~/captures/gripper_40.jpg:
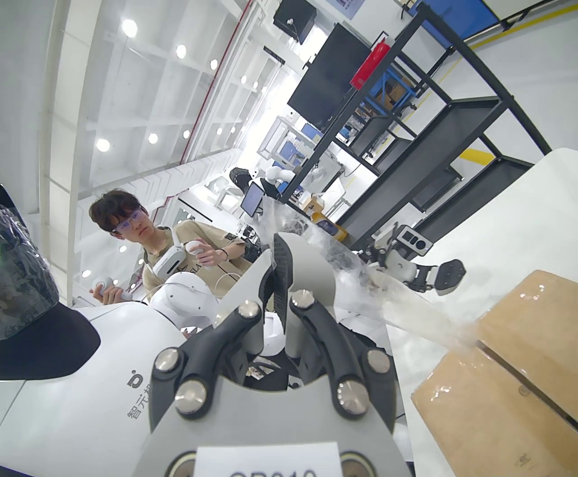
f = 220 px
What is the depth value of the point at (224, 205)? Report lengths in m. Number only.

5.02

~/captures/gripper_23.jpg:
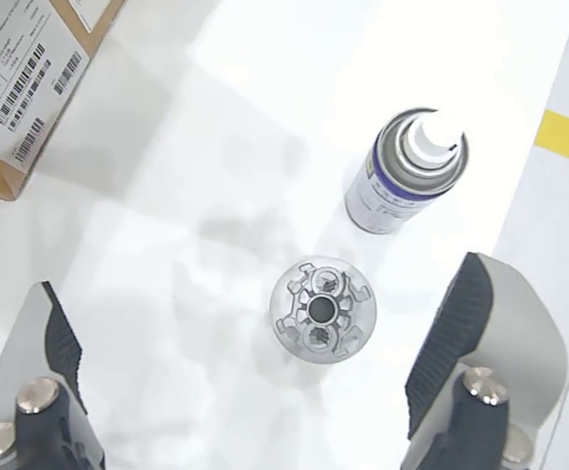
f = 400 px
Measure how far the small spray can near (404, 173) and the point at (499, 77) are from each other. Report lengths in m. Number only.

0.18

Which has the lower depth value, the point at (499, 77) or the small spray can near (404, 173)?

small spray can near (404, 173)

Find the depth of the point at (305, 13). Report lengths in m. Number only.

0.32

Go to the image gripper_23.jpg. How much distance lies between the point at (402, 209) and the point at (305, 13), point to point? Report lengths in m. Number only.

0.19

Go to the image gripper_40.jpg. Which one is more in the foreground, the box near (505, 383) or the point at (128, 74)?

box near (505, 383)

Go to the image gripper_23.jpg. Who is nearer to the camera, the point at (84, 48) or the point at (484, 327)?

point at (484, 327)

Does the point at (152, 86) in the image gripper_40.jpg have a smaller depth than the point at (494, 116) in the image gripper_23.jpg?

no

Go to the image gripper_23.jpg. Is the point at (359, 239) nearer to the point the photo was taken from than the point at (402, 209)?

no

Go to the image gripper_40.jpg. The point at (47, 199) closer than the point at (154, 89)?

yes

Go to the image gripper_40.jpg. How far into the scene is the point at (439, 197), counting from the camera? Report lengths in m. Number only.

1.42

